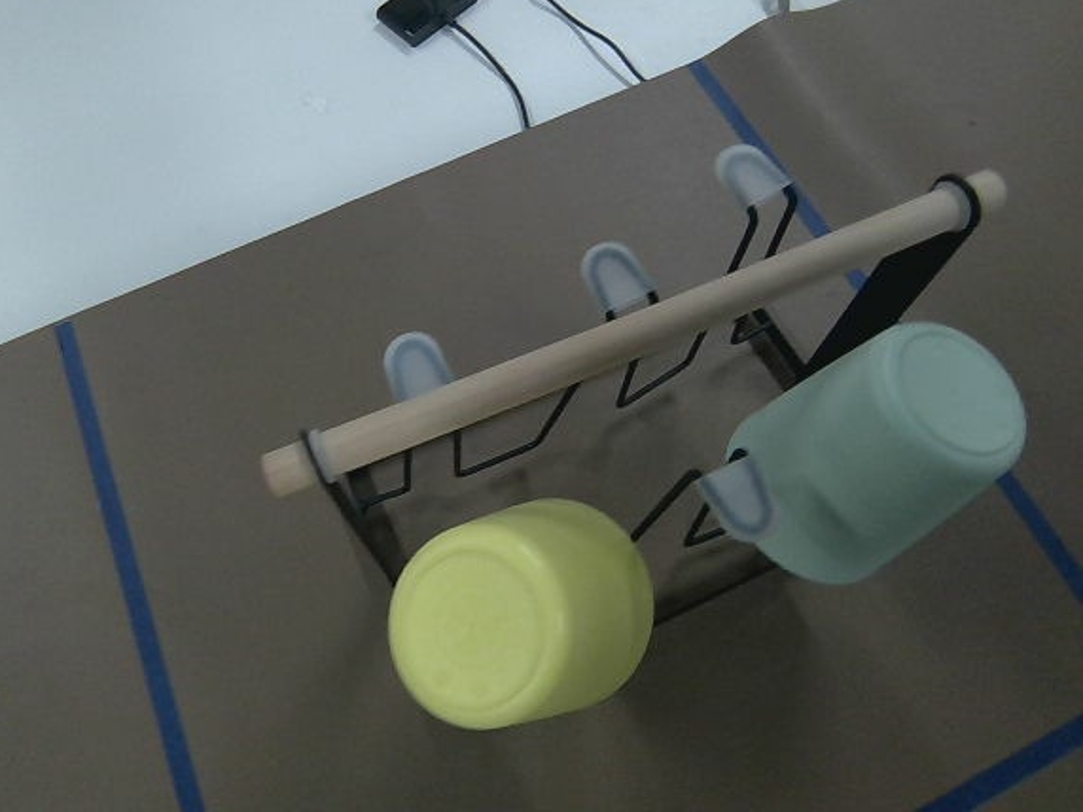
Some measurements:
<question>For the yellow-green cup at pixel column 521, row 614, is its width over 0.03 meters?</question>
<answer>Yes</answer>
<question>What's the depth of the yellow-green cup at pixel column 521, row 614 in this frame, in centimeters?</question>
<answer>25.4 centimeters</answer>
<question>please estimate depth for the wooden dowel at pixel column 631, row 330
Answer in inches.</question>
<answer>10.7 inches</answer>
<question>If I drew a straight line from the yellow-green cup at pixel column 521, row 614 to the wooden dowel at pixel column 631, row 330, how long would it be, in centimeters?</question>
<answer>9.2 centimeters</answer>
